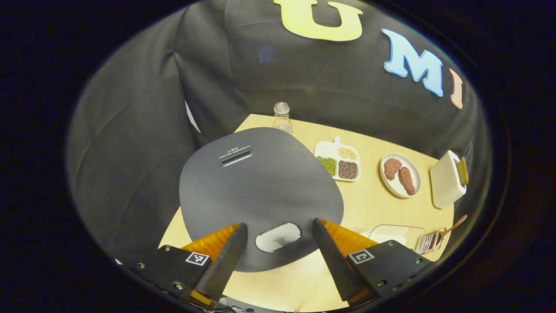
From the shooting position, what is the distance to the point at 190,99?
0.644m

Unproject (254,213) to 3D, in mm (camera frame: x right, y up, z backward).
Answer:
(-31, -85, -171)

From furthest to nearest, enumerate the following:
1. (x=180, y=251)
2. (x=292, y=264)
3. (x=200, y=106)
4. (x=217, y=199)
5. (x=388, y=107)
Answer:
(x=200, y=106), (x=388, y=107), (x=292, y=264), (x=217, y=199), (x=180, y=251)

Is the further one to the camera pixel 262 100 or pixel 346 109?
pixel 262 100

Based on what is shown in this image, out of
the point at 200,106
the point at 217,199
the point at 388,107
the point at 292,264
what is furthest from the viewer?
the point at 200,106

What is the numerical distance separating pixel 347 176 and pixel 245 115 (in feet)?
2.055

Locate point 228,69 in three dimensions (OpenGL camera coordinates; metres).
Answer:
(-0.236, 0.476, -0.533)

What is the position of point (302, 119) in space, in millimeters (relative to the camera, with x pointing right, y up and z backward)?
(120, 211, -682)

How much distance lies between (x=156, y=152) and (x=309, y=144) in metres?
0.760

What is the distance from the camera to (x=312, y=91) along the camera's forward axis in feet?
1.787

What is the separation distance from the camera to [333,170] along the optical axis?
17.42 inches

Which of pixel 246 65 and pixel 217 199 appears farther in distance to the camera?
pixel 246 65

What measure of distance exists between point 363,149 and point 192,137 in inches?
35.83

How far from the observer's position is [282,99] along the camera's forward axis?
2.024 ft

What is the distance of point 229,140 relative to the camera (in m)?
0.249

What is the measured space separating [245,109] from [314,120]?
1.223ft

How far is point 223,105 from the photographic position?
0.699m

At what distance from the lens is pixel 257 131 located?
263mm

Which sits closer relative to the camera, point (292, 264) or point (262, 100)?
point (292, 264)

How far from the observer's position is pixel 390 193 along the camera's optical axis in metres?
0.370

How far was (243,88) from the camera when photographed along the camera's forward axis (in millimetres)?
614

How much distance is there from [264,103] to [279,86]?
0.134 metres

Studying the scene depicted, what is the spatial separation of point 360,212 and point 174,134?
3.012 feet
